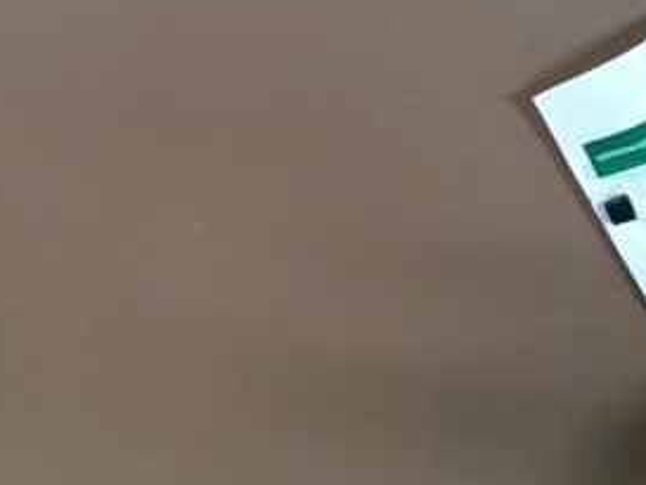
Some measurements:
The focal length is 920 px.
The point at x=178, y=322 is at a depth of 0.571 metres.
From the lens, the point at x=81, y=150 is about 0.536 metres away.
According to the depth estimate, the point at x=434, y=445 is 0.610 metres from the camera.
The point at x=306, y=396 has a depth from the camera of 0.593 metres.
